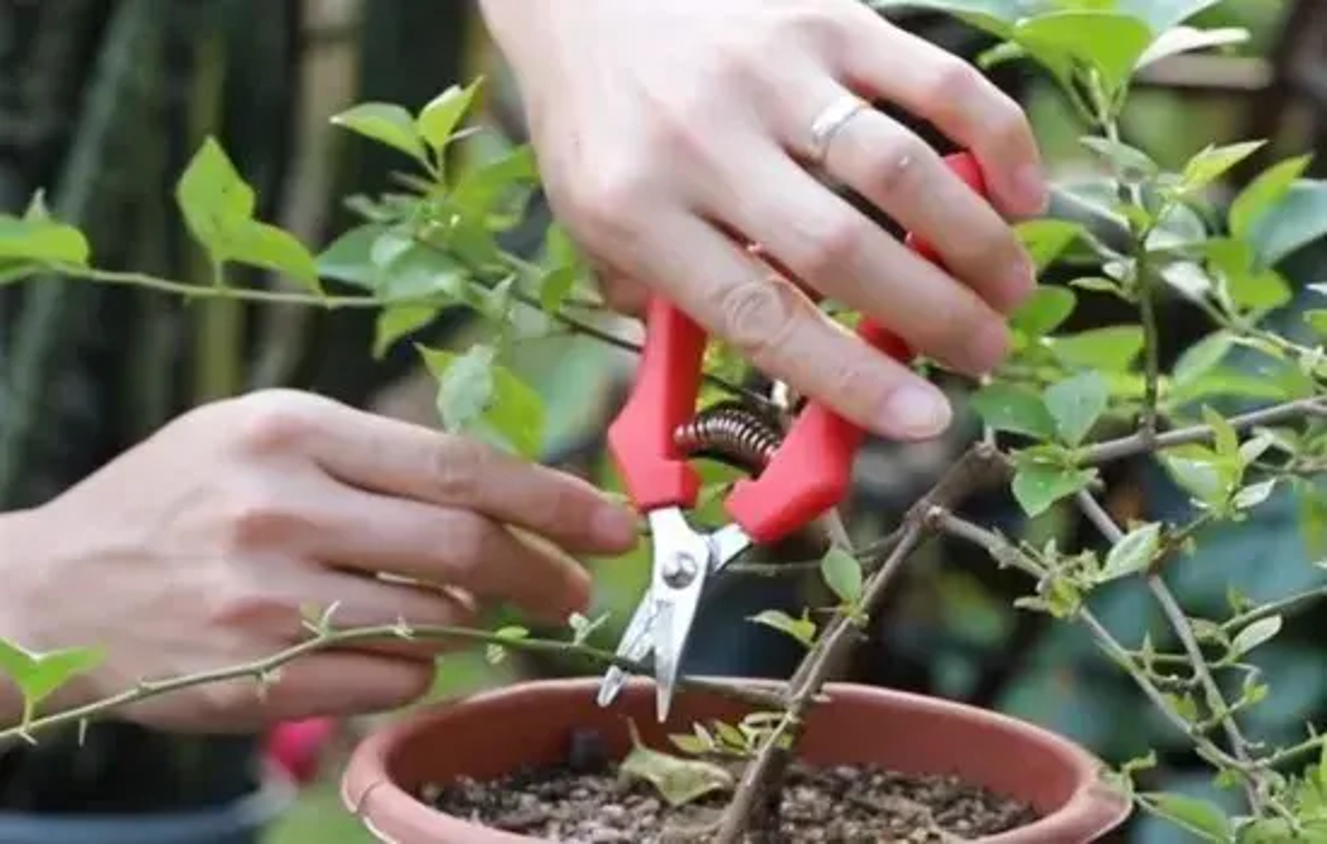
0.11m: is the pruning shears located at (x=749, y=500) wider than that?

No

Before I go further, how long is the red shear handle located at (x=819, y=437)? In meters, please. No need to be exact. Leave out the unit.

0.11

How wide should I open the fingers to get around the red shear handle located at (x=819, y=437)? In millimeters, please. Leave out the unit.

17

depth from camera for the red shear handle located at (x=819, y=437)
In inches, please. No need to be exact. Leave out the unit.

36

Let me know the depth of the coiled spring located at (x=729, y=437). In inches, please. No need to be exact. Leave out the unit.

37

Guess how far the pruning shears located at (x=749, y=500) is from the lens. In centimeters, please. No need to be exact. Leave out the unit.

93

